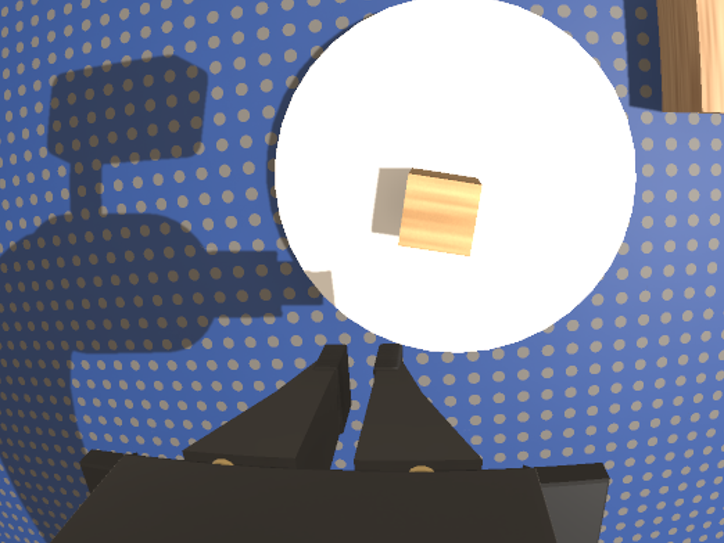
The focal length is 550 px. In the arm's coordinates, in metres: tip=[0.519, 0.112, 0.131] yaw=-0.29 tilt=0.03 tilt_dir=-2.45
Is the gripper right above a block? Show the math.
Block: pixel (440, 212)
Where the gripper would land: (392, 283)
Offset right in the picture ≈ 0.021 m
Offset up in the picture ≈ 0.033 m
Picture right, in the arm's axes = (cos(yaw), sin(yaw)) = (cos(-0.29), sin(-0.29)) = (0.958, -0.286)
Picture up, in the arm's axes = (-sin(yaw), cos(yaw)) = (0.286, 0.958)
Move = offset right * picture right + offset up * picture up = 0.021 * (0.958, -0.286) + 0.033 * (0.286, 0.958) = (0.030, 0.026) m
Target = tip + move = (0.519, 0.112) + (0.030, 0.026) = (0.549, 0.138) m
Length of the move = sqrt(0.030^2 + 0.026^2) = 0.040 m
Lined up (within 0.02 m)? 0.040 >= 0.02, so no
